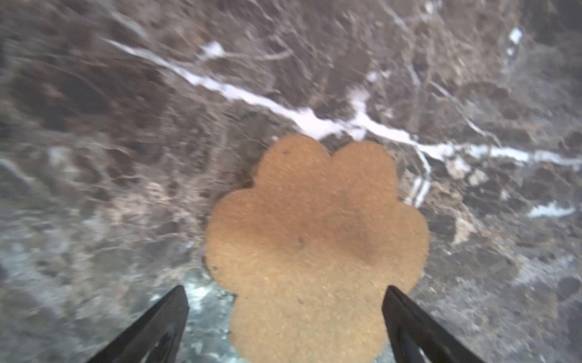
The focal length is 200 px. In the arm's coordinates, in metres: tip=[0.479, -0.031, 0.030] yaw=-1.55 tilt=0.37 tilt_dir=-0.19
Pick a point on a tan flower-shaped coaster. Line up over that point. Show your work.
Tan flower-shaped coaster: pixel (314, 245)
Where the gripper would land: (279, 282)
Offset right in the image ≈ 0.018 m
Offset up in the image ≈ 0.019 m
Image right, in the arm's axes = (cos(yaw), sin(yaw)) = (cos(-1.55), sin(-1.55)) = (0.021, -1.000)
Image up, in the arm's axes = (-sin(yaw), cos(yaw)) = (1.000, 0.021)
Move = offset right × image right + offset up × image up = 0.018 × (0.021, -1.000) + 0.019 × (1.000, 0.021) = (0.019, -0.018) m
New position = tip + move = (0.479, -0.031) + (0.019, -0.018) = (0.498, -0.049) m
Length of the move = √(0.019² + (-0.018)²) = 0.026 m
Lined up before moving (within 0.02 m)? 0.026 ≥ 0.02, so no
